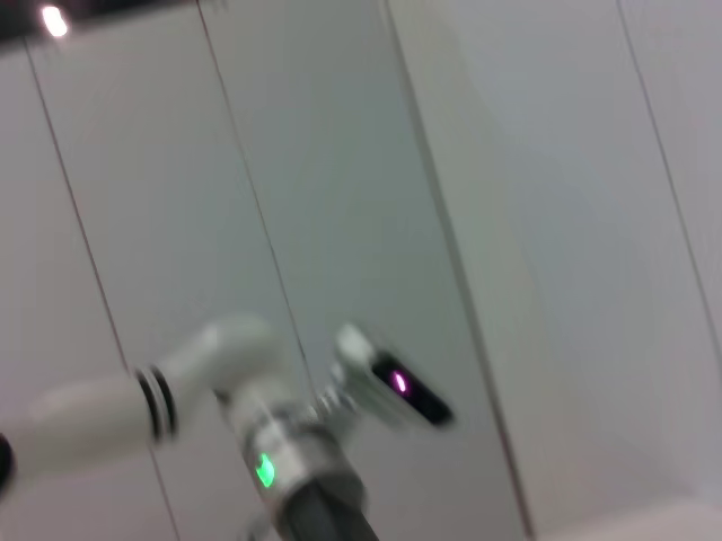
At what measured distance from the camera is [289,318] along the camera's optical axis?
1470 millimetres

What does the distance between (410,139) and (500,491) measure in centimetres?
78.3

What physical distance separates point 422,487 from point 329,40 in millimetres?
980

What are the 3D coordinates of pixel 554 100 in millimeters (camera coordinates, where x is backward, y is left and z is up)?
(-826, -223, 208)

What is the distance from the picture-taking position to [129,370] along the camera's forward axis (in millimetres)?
1481

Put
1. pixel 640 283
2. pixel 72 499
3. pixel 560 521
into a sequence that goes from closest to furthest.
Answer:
1. pixel 640 283
2. pixel 560 521
3. pixel 72 499

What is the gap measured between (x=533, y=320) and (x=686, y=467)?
36.9 centimetres

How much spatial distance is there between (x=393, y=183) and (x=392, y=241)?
0.125m

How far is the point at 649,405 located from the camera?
2.720 ft

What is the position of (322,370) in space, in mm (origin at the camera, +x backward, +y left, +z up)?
(-1476, 101, -209)

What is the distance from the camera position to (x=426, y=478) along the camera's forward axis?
148.8 centimetres

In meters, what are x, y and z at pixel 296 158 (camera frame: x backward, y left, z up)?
(-1.456, 0.154, 0.247)

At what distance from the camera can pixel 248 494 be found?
1496 mm

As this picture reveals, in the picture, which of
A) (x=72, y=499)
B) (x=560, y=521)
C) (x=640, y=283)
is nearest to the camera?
(x=640, y=283)

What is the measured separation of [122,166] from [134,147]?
0.049 m

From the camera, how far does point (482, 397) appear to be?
1.469 metres

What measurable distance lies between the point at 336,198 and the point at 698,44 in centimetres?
94.9

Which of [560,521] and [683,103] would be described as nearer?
[683,103]

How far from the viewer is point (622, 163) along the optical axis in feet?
2.394

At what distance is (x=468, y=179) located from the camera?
122.8 centimetres

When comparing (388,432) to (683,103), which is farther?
(388,432)

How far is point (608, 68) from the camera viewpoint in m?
0.702

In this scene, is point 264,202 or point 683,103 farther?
point 264,202
